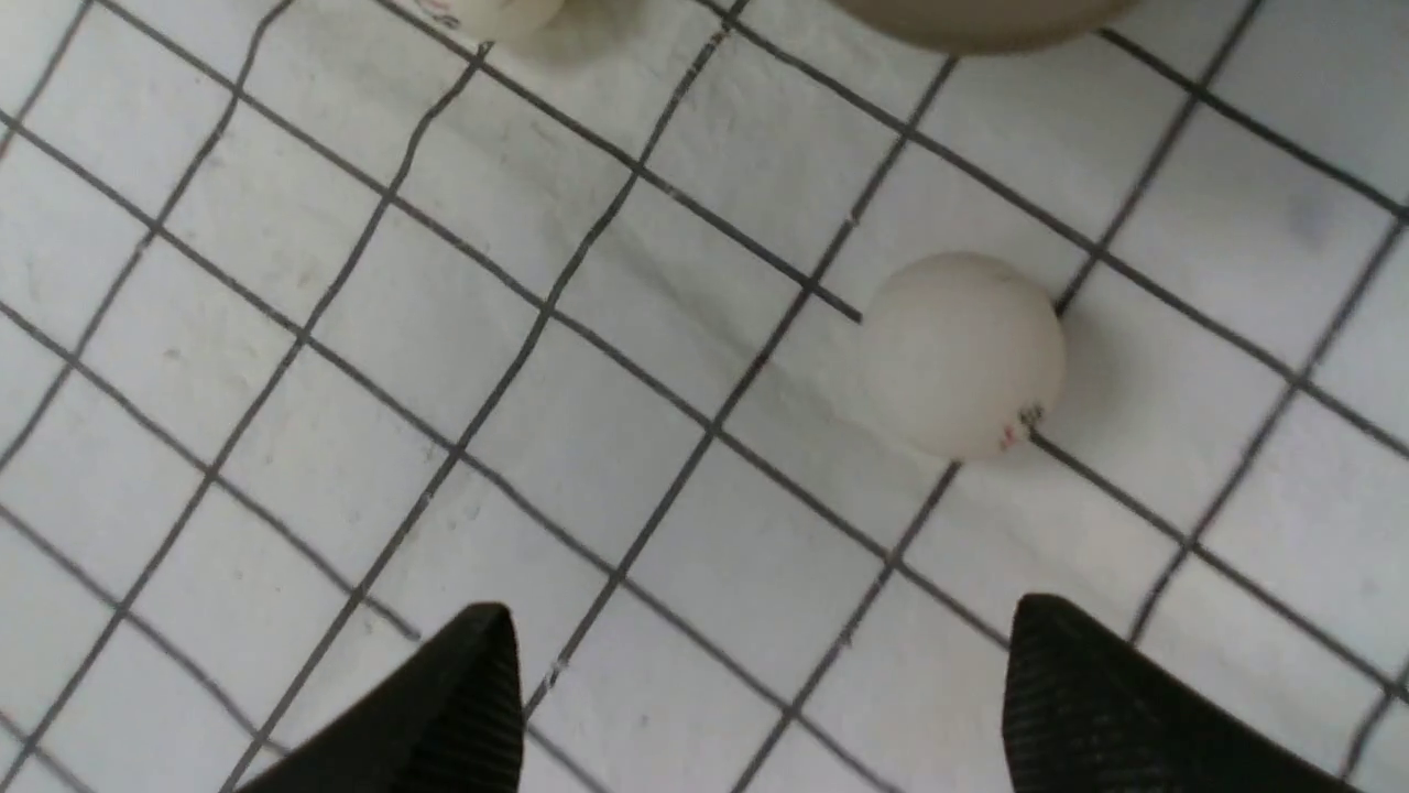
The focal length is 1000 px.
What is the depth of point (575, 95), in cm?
23.5
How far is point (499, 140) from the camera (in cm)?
23.7
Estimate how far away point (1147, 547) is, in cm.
20.5
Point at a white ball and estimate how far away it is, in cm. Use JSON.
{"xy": [961, 328], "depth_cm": 19.5}
